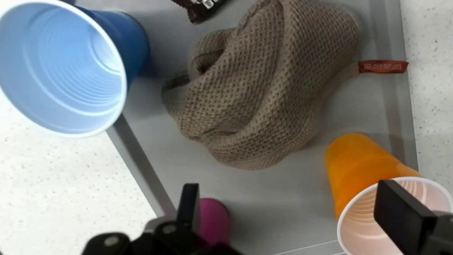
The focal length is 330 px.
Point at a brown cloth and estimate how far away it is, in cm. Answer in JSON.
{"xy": [270, 65], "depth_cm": 25.5}
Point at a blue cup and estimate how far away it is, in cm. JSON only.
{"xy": [71, 50], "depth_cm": 28.9}
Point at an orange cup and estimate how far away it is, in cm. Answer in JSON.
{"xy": [359, 164], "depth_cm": 28.9}
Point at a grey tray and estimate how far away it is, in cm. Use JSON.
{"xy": [276, 198], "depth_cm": 40.5}
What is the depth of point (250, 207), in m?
0.415
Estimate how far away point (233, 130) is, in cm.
28.9
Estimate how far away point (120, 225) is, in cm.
43.9
